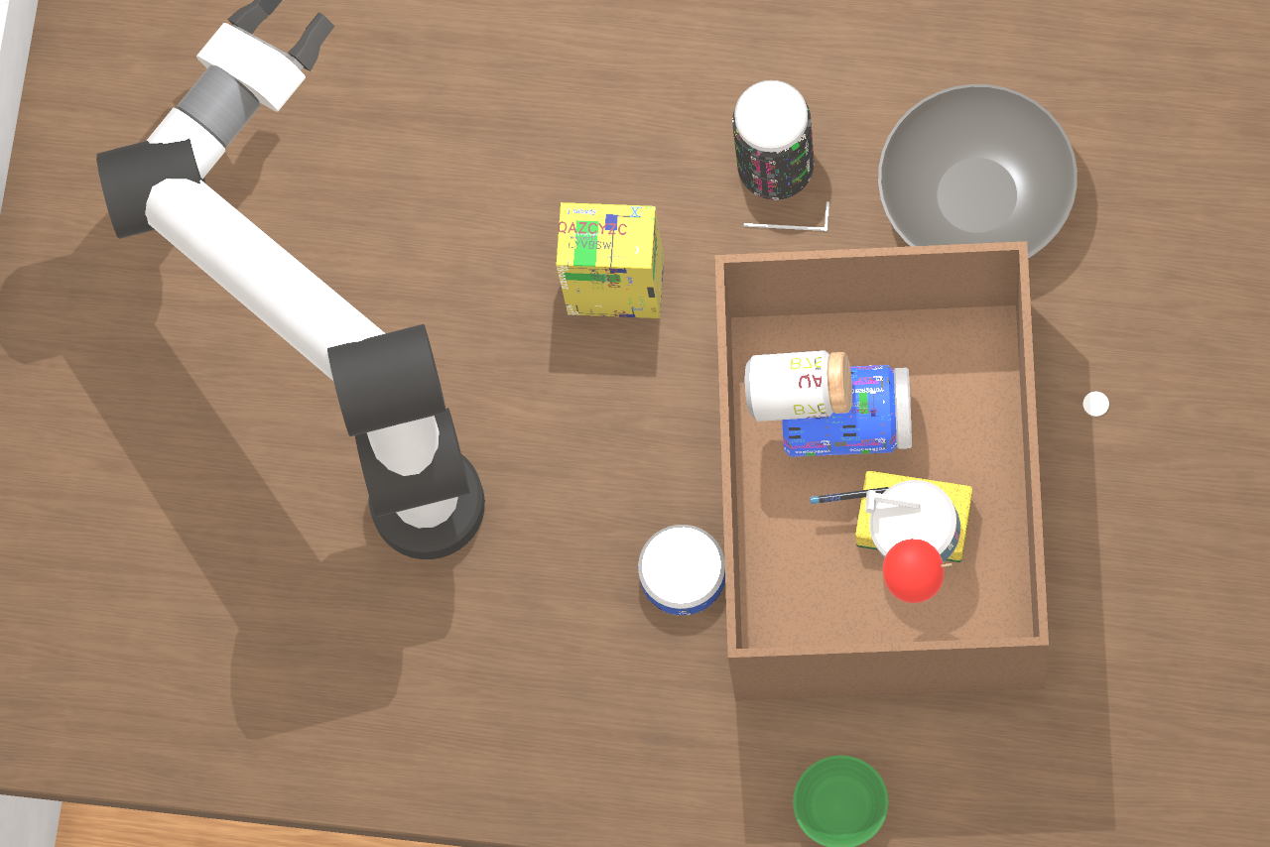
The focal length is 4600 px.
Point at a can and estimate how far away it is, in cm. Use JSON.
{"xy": [682, 569], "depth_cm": 447.5}
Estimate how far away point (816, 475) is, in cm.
452.8
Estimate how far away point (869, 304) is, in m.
4.555
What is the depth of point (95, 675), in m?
4.516
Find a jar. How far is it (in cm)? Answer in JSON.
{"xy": [773, 140], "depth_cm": 448.1}
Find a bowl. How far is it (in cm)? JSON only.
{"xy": [977, 170], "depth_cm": 461.1}
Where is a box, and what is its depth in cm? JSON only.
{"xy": [610, 260], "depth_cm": 444.8}
